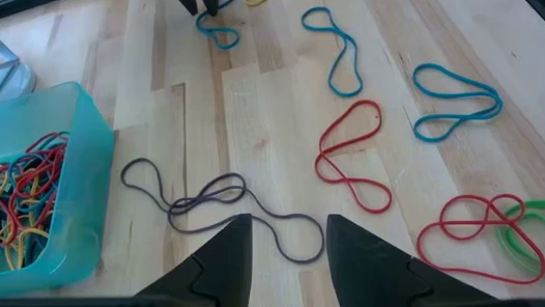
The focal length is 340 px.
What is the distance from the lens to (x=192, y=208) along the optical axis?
11.67 inches

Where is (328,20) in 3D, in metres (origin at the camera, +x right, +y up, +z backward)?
(0.064, 0.151, -0.392)

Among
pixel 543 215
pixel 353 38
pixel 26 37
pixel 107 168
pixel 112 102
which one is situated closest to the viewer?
pixel 543 215

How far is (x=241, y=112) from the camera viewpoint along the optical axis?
1.132 feet

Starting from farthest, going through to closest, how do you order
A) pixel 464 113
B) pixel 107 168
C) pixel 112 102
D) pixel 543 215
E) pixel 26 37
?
pixel 26 37 → pixel 112 102 → pixel 107 168 → pixel 464 113 → pixel 543 215

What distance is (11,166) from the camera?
1.026 ft

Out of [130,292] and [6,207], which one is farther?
[6,207]

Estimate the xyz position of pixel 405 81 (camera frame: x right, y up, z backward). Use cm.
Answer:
(12.5, 6.8, -32.4)

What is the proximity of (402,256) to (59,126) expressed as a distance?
39.4 centimetres

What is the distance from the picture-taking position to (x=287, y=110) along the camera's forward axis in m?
0.34

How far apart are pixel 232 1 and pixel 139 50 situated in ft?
0.45

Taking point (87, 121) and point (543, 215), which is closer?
point (543, 215)

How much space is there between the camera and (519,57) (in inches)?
12.31

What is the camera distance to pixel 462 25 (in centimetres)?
34.7

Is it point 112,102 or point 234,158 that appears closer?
point 234,158

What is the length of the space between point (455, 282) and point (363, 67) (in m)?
0.31

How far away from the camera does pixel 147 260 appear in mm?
278

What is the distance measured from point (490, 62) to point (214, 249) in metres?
0.34

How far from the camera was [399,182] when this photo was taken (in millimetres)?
273

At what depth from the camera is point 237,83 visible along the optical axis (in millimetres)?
368

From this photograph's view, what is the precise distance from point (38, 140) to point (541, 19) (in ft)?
1.73

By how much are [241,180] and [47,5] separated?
19.90 inches

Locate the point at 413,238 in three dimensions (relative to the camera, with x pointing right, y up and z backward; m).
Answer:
(0.104, -0.062, -0.247)
